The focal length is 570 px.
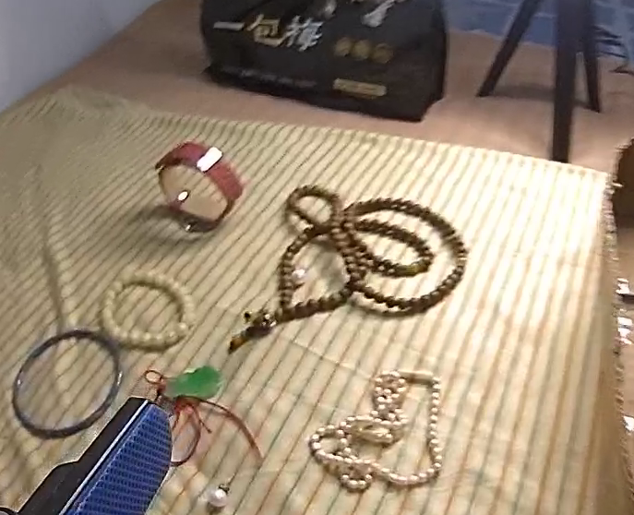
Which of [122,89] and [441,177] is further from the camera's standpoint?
[122,89]

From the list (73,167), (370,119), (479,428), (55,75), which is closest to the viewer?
(479,428)

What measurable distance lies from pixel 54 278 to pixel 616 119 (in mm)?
482

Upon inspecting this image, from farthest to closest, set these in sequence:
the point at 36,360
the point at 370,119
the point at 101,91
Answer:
the point at 101,91 > the point at 370,119 > the point at 36,360

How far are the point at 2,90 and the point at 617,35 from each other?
0.779m

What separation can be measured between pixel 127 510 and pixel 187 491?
162 millimetres

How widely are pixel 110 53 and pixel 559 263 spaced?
56.4cm

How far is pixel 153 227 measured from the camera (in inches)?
14.89

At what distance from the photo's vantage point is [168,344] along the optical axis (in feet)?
0.995

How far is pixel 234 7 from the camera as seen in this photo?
49.8cm

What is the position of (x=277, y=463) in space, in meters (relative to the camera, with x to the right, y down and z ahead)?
(-0.020, 0.093, 0.245)

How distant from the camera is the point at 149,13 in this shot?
0.692 metres

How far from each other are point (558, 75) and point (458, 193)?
133 mm

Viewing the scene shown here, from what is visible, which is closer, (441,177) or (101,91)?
(441,177)

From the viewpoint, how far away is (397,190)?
1.269ft

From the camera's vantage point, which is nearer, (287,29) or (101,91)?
(287,29)

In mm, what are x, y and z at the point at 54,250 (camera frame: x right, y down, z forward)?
(-183, -3, 365)

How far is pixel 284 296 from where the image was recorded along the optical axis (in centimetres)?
31.6

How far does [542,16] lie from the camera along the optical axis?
2.321 ft

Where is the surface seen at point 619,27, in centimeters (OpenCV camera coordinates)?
(42.4, -33.3, 68.2)

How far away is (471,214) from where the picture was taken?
36.3cm

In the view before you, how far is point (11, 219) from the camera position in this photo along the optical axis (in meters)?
0.398

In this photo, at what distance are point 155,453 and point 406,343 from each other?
0.202 meters
